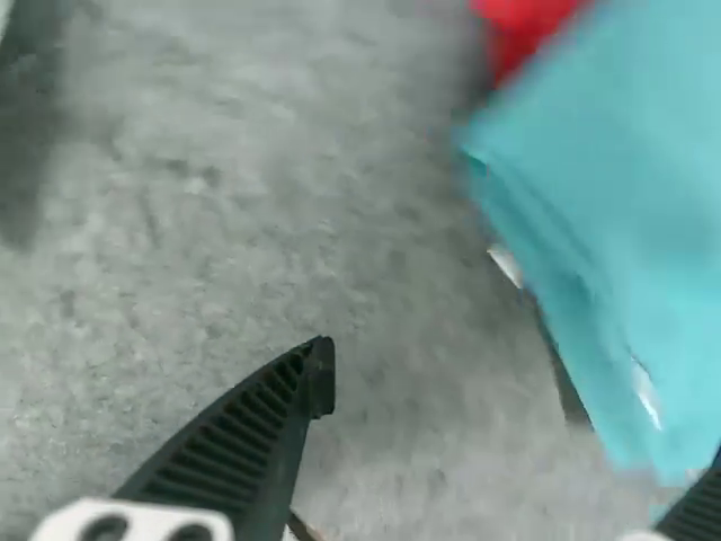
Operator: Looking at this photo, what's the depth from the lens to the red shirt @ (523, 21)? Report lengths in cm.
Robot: Approx. 19 cm.
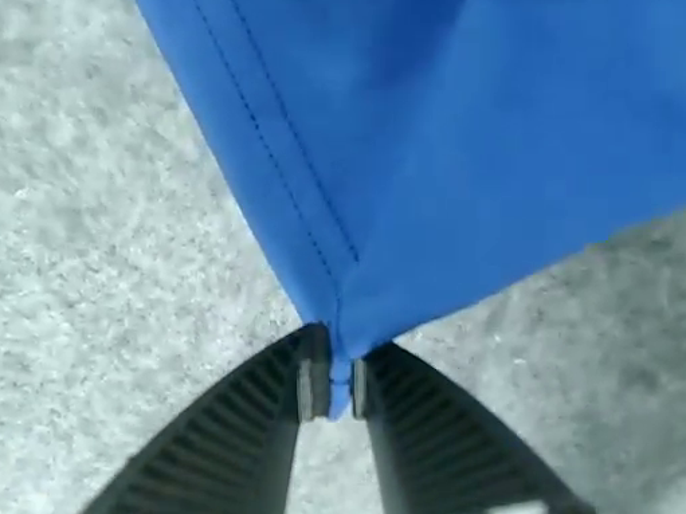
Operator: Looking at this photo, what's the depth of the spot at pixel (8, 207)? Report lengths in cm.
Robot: Approx. 17 cm.
